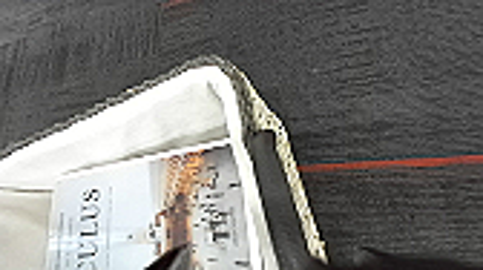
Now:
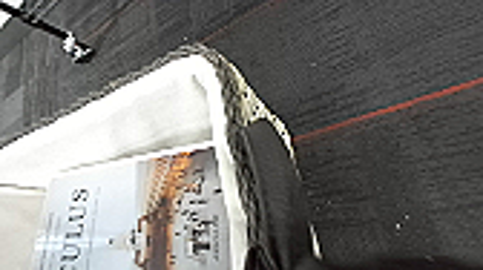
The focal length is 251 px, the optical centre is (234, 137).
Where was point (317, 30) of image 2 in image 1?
[332, 23]
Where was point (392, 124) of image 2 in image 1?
[410, 186]
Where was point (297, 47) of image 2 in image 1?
[298, 40]
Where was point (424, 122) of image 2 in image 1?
[457, 193]
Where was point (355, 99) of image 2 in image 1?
[364, 134]
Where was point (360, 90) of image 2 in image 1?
[374, 124]
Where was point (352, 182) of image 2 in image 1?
[335, 254]
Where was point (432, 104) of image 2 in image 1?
[475, 171]
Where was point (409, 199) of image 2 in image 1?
out of view
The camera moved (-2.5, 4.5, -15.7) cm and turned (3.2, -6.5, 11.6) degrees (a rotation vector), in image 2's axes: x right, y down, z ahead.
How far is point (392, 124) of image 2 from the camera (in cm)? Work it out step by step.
In image 1: (410, 186)
Lens distortion: small
Without the rotation = (410, 186) rotated by (-3.2, 6.5, -11.6) degrees = (467, 163)
Parallax in x = 467 - 392 = 75 px
Pixels from centre = 467 - 234 = 233 px
Depth = (focal length * move right - pixels from centre * move ahead) / parallax = (251 * (-2.5) - 233 * (-15.7)) / 75 = (-627.5 - (-3658.1)) / 75 = 3030.6 / 75 = 40.4 cm
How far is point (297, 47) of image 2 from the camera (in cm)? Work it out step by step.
In image 1: (298, 40)
Lens distortion: small
Without the rotation = (298, 40) rotated by (-3.2, 6.5, -11.6) degrees = (307, 39)
Parallax in x = 307 - 297 = 10 px
Pixels from centre = 307 - 234 = 73 px
Depth = (focal length * move right - pixels from centre * move ahead) / parallax = (251 * (-2.5) - 73 * (-15.7)) / 10 = (-627.5 - (-1146.1)) / 10 = 518.6 / 10 = 51.9 cm
